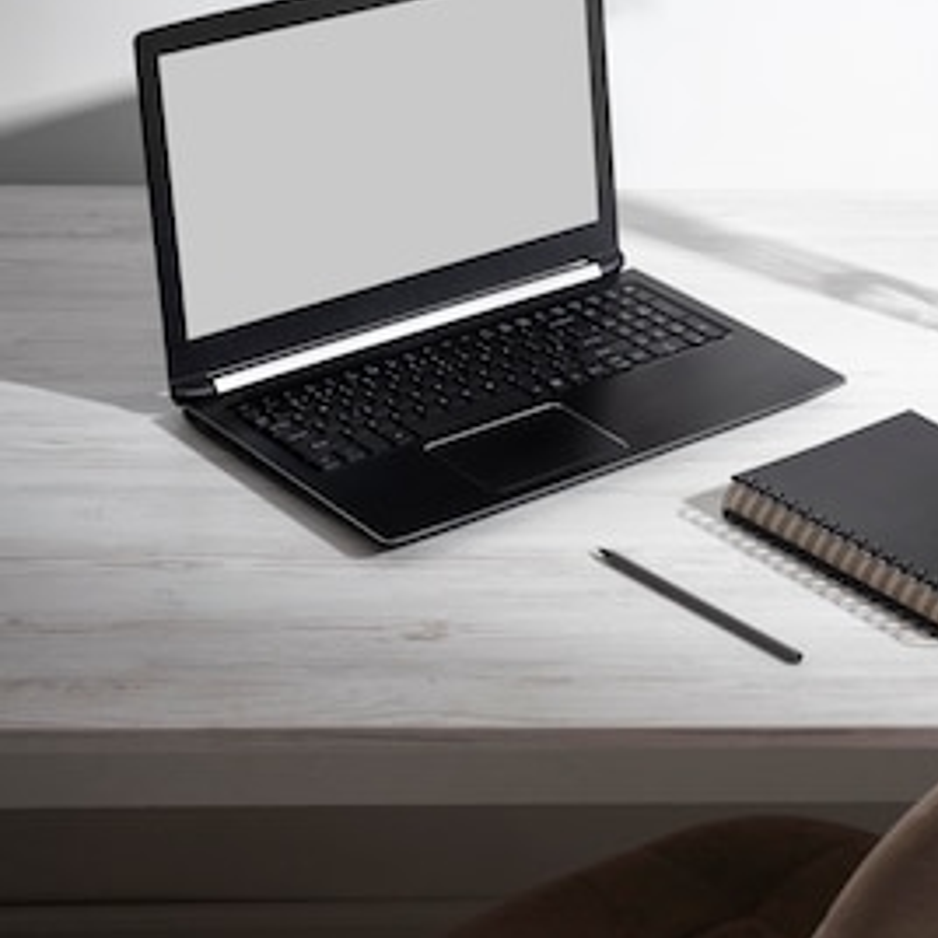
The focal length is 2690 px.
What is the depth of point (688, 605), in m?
1.548
